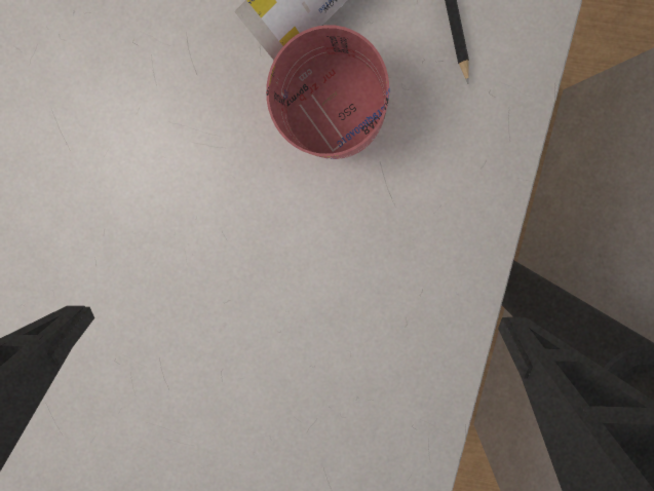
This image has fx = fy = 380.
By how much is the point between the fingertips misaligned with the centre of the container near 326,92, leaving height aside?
around 113 mm
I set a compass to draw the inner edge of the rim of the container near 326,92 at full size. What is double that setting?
around 106 mm
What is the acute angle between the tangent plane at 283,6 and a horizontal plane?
around 17°
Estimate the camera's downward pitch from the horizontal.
around 78°
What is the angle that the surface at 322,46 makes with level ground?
around 89°
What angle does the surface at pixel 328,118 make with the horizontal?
around 0°
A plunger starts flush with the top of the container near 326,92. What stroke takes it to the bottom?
around 69 mm
